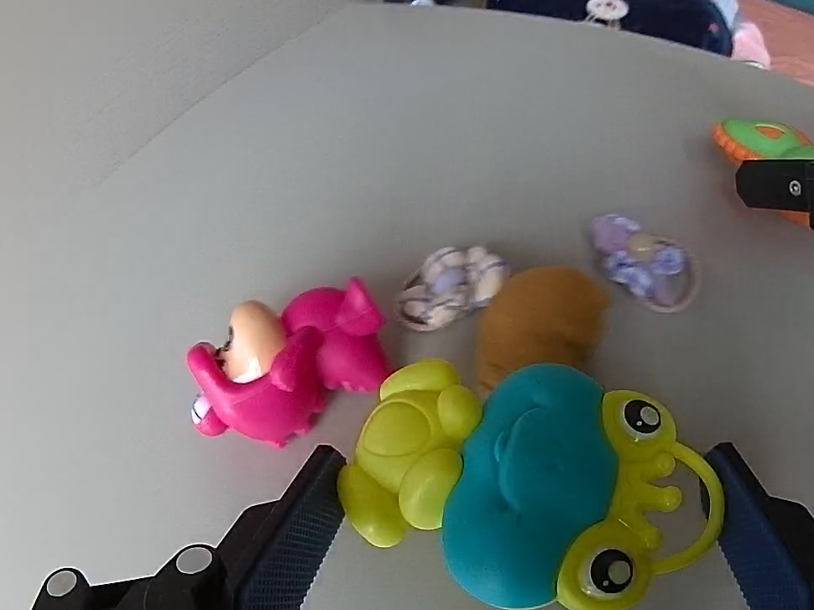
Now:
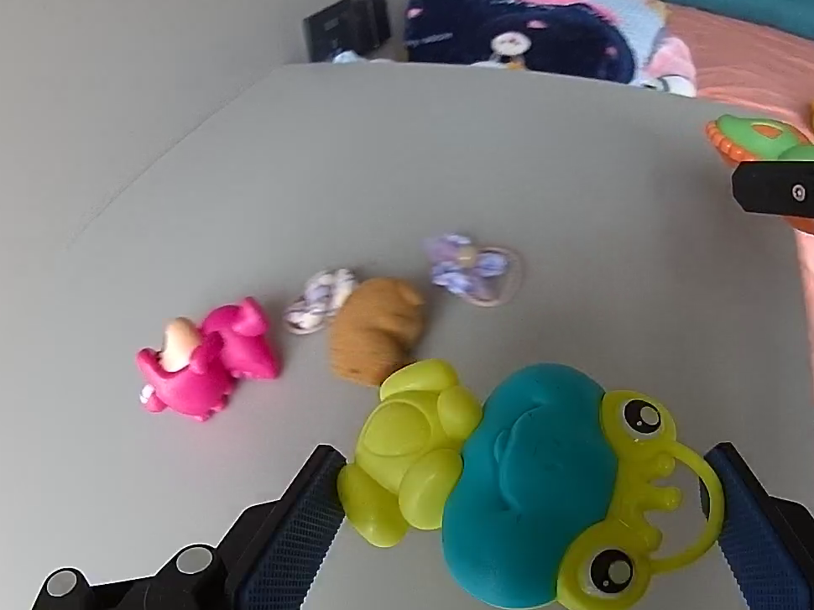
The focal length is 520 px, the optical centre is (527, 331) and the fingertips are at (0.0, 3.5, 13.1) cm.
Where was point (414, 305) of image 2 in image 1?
[596, 306]
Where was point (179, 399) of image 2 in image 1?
[247, 419]
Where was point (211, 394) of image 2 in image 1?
[293, 413]
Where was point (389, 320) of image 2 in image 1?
[569, 325]
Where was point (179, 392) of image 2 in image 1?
[247, 409]
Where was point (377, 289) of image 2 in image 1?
[551, 283]
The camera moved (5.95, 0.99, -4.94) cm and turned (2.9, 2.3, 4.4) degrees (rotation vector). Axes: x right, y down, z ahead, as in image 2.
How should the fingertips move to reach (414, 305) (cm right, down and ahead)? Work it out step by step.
Same point in image 1: (596, 306)
Lens distortion: small
Corrected for the turn = (596, 306) rotated by (-2.9, -2.3, -4.4) degrees = (574, 328)
Shift in x = 574 - 414 = 160 px
Pixels from centre = 574 - 527 = 47 px
Depth = (focal length * move right - pixels from centre * move ahead) / shift = (520 * 5.95 - 47 * (-4.94)) / 160 = (3094 - (-232.18)) / 160 = 3326.18 / 160 = 20.8 cm
Right of the camera = (x - centre x) * depth / focal length = (414 - 527) * 20.8 / 520 = -4.5 cm
Down from the camera = (y - centre y) * depth / focal length = (305 - 331) * 20.8 / 520 = -1.0 cm
From the fingertips = (right, down, depth) - fingertips = (-4.5, -1.0, 20.8) - (0.0, 3.5, 13.1) = (-4.5, -4.5, 7.7) cm
Is that point where the fingertips would close? no
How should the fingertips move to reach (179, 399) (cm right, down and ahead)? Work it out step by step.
Same point in image 1: (247, 419)
Lens distortion: noticeable, but triangulation still works here
Corrected for the turn = (247, 419) rotated by (-2.9, -2.3, -4.4) degrees = (225, 472)
Shift in y = 472 - 399 = 73 px
Pixels from centre = 472 - 331 = 141 px
Depth = (focal length * move down - pixels from centre * move ahead) / shift = (520 * 0.99 - 141 * (-4.94)) / 73 = (514.8 - (-696.54)) / 73 = 1211.34 / 73 = 16.6 cm
Right of the camera: about -13.4 cm
Down from the camera: about 2.6 cm
From the fingertips = (right, down, depth) - fingertips = (-13.4, 2.6, 16.6) - (0.0, 3.5, 13.1) = (-13.4, -0.9, 3.5) cm
Is that point where the fingertips would close? no
